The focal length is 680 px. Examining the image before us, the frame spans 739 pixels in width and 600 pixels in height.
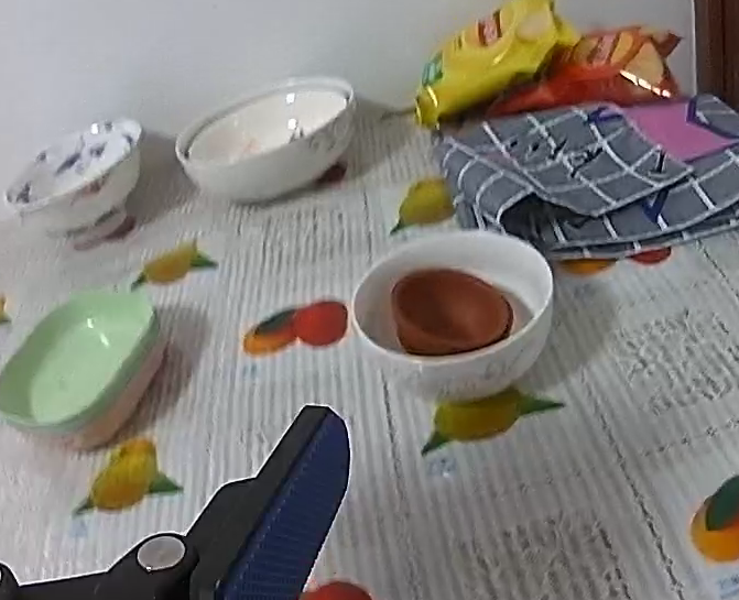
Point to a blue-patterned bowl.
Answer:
(78, 177)

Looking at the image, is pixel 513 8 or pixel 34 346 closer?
pixel 34 346

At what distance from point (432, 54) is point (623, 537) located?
0.603 m

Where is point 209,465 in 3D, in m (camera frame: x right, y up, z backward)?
(-0.108, -0.106, -0.428)

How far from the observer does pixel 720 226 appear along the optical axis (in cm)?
45.6

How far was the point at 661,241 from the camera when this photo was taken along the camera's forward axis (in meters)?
0.464

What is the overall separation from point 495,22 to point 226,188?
31.8cm

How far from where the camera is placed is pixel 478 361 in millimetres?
358

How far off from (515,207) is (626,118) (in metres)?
0.152

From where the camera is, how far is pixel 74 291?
645mm

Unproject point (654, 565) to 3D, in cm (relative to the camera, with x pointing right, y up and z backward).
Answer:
(13.1, -13.3, -29.3)

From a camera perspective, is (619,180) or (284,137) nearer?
(619,180)

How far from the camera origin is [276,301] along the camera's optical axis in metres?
0.544

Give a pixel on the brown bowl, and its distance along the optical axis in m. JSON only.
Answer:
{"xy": [450, 312], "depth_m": 0.411}

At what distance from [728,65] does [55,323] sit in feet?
2.611

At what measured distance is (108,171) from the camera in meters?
0.654

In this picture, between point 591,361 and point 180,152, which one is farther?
point 180,152

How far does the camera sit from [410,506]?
0.362 m

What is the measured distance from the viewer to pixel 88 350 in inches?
20.94

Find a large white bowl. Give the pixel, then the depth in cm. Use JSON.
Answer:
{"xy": [268, 153], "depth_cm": 60.7}
